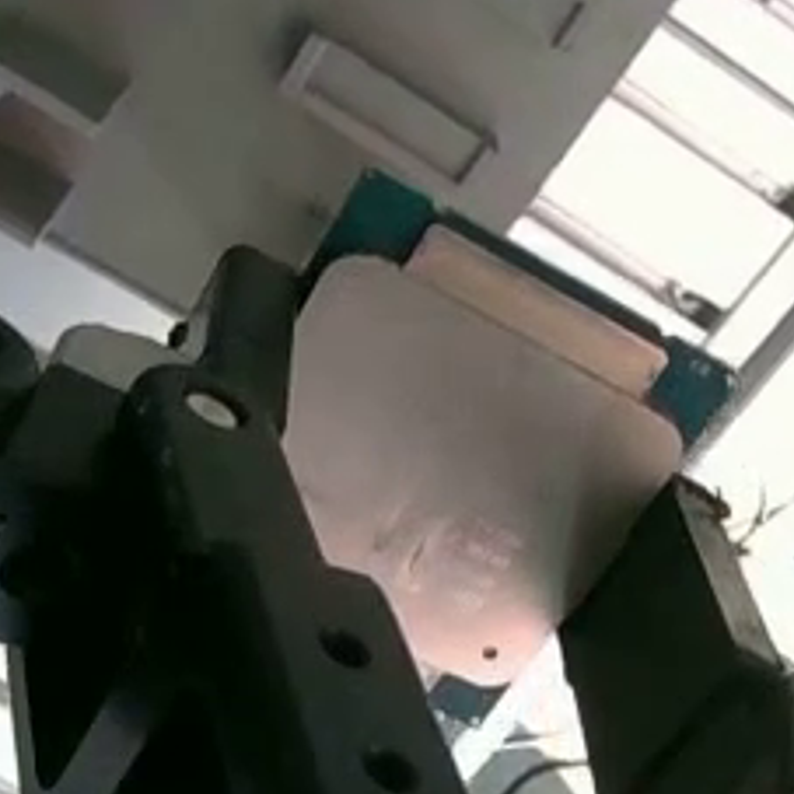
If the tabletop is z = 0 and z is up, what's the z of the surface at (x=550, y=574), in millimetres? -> Its height is 250mm.
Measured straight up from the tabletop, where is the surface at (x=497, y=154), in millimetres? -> Its height is 15mm.
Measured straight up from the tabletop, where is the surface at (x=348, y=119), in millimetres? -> Its height is 18mm.
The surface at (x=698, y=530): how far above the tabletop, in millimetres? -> It's 255mm up.
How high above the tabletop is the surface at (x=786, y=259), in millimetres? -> Its height is 0mm.
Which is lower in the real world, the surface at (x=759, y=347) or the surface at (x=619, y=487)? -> It's the surface at (x=759, y=347).
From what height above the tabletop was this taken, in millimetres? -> It's 374mm up.
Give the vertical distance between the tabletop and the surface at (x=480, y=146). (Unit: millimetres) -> It's 16mm up.
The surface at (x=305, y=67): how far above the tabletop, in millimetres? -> It's 17mm up.
